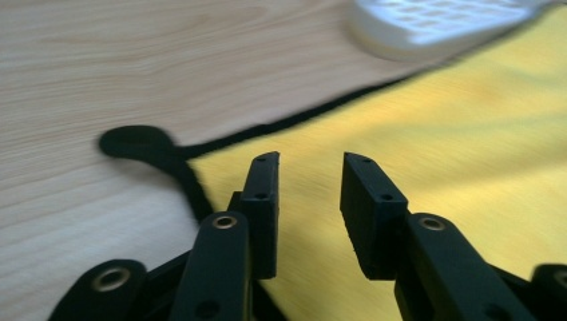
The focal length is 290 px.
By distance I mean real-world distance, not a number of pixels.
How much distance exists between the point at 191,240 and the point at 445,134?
15.2 centimetres

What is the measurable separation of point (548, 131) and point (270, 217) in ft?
0.667

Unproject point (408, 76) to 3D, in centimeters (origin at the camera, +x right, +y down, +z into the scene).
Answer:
(8.4, -5.6, 19.4)

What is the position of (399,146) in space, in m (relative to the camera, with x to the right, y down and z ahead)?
(0.065, -0.008, 0.162)

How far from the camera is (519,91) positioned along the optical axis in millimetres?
199

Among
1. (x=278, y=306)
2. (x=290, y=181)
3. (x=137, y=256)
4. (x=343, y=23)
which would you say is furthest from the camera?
(x=343, y=23)

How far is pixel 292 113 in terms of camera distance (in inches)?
6.51

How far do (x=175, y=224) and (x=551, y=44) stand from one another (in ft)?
1.016

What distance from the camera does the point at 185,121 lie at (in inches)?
6.06

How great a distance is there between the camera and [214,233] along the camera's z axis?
66mm

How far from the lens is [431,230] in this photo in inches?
2.63

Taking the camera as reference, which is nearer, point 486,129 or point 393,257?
point 393,257

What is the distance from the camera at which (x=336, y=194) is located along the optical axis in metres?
0.142

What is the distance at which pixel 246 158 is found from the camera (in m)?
0.146

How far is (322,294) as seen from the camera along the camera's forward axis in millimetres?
118

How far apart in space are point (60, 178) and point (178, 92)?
7.0 centimetres

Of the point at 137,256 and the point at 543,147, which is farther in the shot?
the point at 543,147
